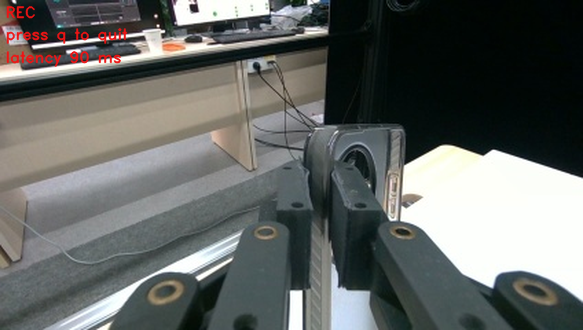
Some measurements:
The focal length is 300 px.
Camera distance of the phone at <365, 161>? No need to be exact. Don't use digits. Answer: Twelve centimetres.
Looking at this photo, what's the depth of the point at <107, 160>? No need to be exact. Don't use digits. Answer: One hundred thirty-seven centimetres.
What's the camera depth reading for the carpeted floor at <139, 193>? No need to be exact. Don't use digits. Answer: One hundred seventy centimetres.
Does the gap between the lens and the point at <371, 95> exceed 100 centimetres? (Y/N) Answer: Y.
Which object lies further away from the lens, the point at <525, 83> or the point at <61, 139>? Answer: The point at <61, 139>.
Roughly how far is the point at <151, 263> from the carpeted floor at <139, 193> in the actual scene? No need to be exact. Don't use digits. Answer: Fifty-eight centimetres.
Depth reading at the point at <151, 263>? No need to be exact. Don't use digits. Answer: One hundred twenty-six centimetres.
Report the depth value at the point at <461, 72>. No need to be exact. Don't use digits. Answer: One hundred twelve centimetres.
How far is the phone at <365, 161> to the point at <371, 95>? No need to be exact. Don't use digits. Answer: One hundred thirty-nine centimetres.
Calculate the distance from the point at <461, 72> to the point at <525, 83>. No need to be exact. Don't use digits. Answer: Twenty-one centimetres.
